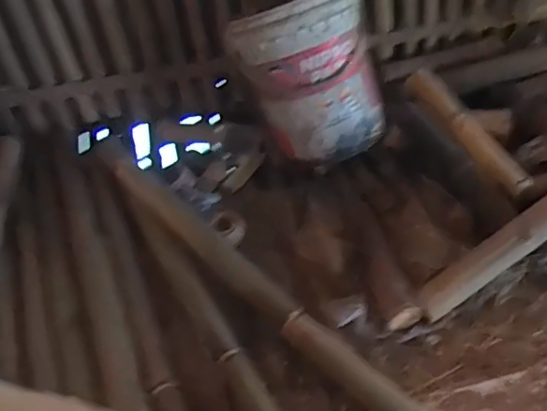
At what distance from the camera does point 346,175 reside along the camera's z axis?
140.4cm

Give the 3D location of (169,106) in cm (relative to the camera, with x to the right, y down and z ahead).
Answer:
(-31.4, -30.1, 159.7)

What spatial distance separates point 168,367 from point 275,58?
2.233ft

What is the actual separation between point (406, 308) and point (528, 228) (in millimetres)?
300

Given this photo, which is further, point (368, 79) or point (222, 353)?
point (368, 79)

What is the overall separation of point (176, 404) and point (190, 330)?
0.450 feet

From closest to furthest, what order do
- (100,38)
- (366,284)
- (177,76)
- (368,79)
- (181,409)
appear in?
(181,409) < (366,284) < (368,79) < (100,38) < (177,76)

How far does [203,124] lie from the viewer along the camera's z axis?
5.365ft

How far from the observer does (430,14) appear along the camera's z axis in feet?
4.80

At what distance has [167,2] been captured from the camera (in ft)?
4.62

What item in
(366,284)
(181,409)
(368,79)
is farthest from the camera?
(368,79)

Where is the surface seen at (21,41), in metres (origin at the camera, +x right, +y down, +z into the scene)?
(-0.697, -0.454, 1.490)

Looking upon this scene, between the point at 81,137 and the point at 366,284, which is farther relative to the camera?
the point at 81,137

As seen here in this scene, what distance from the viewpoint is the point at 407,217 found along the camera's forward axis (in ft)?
4.04

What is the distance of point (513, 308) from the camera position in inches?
41.61

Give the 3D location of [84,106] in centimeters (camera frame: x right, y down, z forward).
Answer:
(-54.1, -28.6, 153.7)

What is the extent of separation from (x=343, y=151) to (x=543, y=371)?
62.7 centimetres

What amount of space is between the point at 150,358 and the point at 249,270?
0.28 meters

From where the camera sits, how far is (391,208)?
4.108ft

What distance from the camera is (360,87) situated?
122.6 centimetres

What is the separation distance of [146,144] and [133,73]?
221 millimetres

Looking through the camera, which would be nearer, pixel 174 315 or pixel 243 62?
pixel 174 315

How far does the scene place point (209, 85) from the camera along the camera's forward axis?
5.240ft
